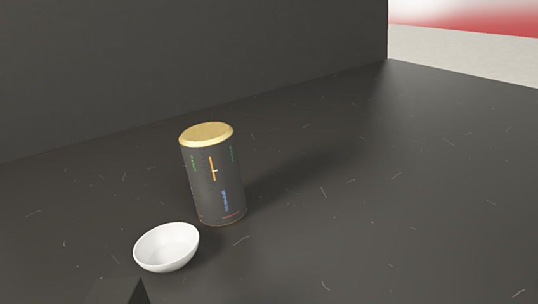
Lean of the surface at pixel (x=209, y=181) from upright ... 0 degrees
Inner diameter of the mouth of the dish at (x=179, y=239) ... 7.2 cm
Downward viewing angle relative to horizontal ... 27 degrees
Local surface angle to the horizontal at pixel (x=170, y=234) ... 57 degrees
